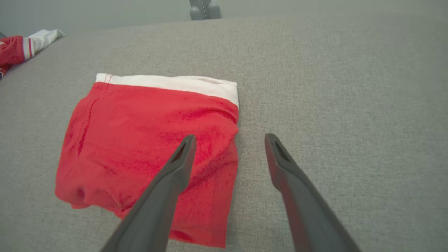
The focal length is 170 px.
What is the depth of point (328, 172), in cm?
16.4
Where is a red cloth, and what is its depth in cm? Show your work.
Position in the image: (139, 139)
Opposite edges: (64, 140), (237, 166)
Span in the image = sqrt((237 - 64)**2 + (166 - 140)**2) = 175 px
Real span ~ 16.9 cm
Depth = focal length * real span / span in the image = 170 * 16.9 / 175 = 16.4 cm
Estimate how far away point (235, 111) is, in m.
0.175
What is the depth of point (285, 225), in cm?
15.2
